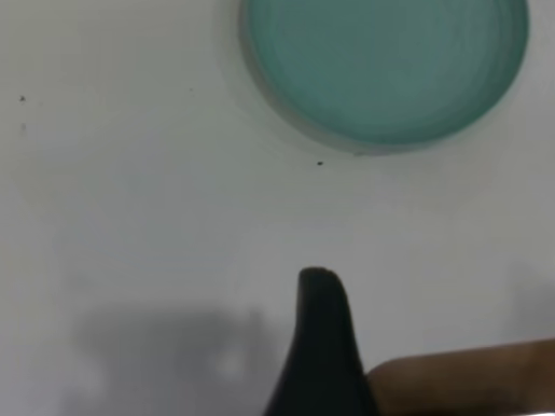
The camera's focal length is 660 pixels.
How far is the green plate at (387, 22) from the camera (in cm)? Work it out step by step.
Physical size ≈ 20.7 cm
Opposite edges: (241, 23), (528, 23)
Size in the image = 528 - 241 = 287 px
Distance from the camera = focal length × physical size / size in the image = 660 × 20.7 / 287 = 47.6 cm
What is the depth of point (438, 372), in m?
0.432
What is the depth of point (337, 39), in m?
0.479
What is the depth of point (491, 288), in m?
0.443
